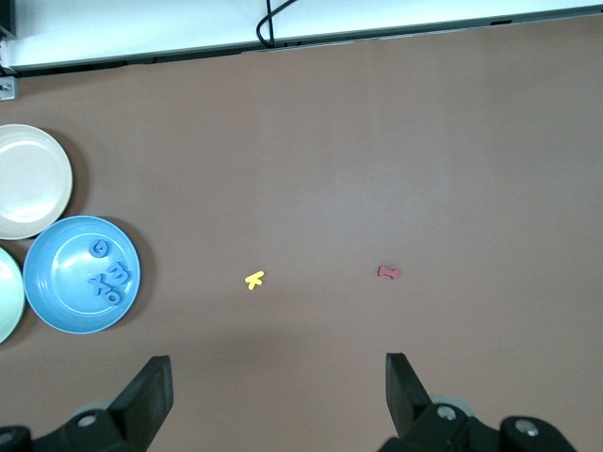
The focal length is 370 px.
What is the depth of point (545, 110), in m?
0.630
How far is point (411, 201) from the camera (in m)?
0.628
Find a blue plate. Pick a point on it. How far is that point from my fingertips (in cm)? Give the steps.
Where the fingertips would meet: at (279, 360), depth ~ 16.4 cm
Blue plate: at (82, 266), depth ~ 62.7 cm
Ahead = object depth - fingertip depth = 62.7 - 16.4 = 46.3 cm
Right of the fingertips ~ -37.2 cm
Down from the fingertips ~ 0.7 cm
Total distance = sqrt(ahead**2 + right**2 + down**2) = sqrt(46.3**2 + (-37.2)**2 + 0.7**2) = 59.4 cm
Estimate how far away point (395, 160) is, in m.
0.631
